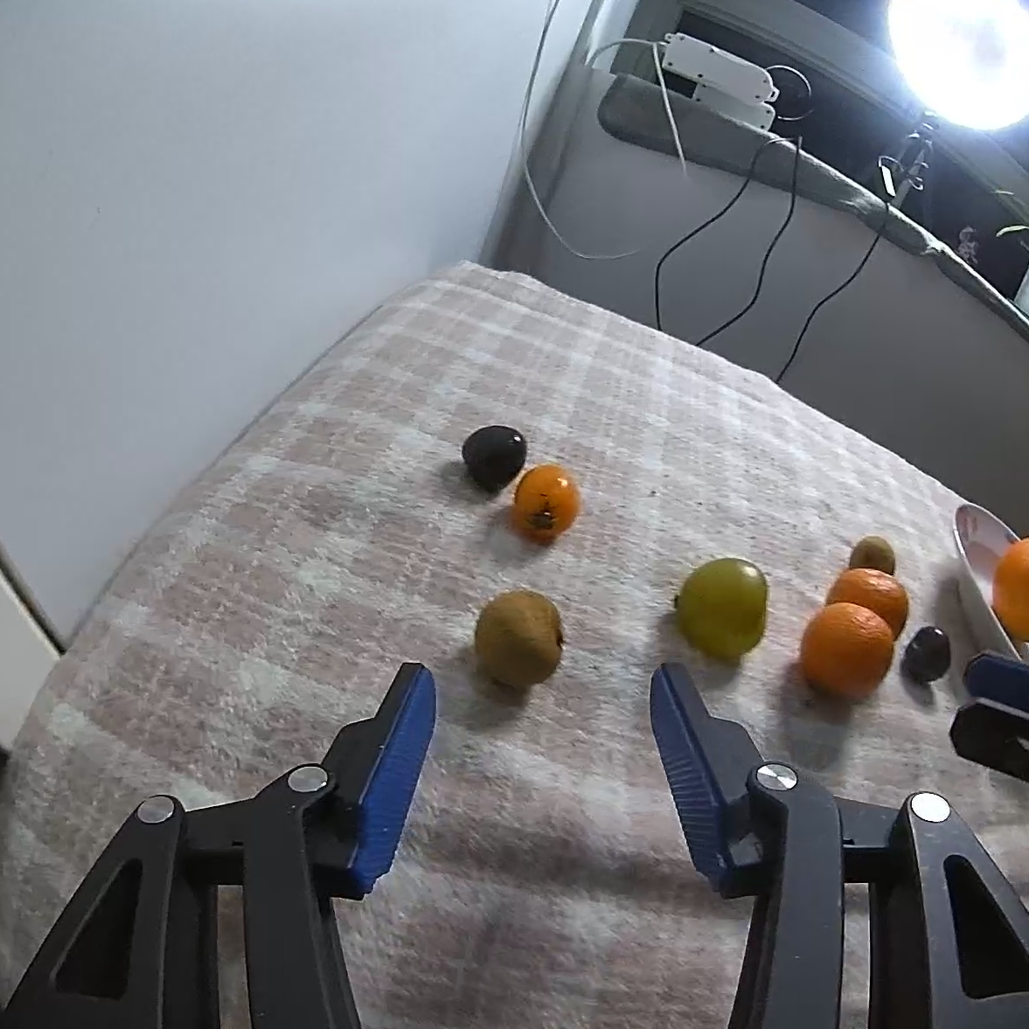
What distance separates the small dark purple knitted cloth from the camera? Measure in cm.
I can't see the small dark purple knitted cloth here.
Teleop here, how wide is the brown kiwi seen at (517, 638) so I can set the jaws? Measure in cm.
2.4 cm.
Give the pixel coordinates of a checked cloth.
(557, 918)
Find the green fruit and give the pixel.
(723, 608)
